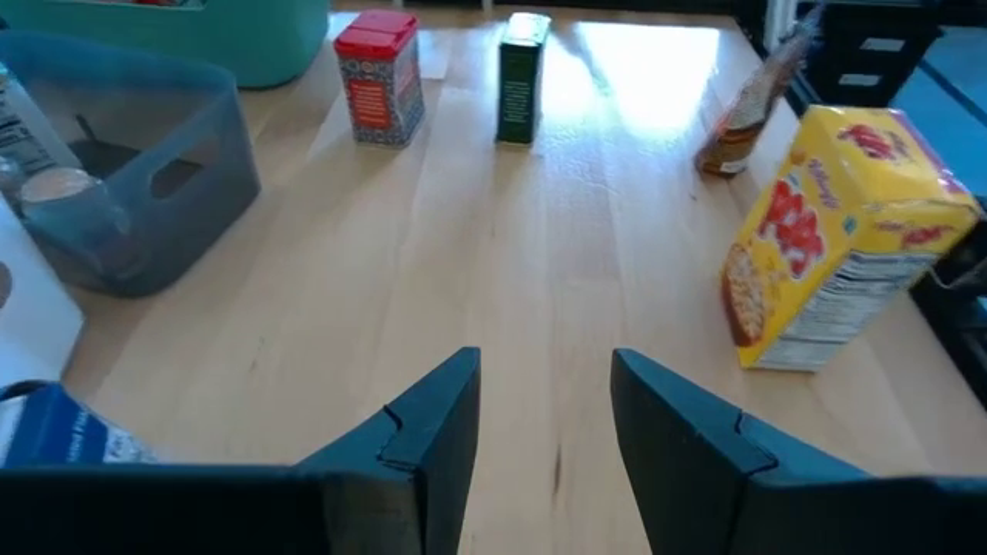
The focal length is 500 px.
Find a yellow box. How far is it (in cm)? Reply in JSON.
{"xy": [841, 232], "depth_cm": 20.3}
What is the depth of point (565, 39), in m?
0.545
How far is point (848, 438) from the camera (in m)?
0.252
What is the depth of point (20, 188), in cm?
27.7
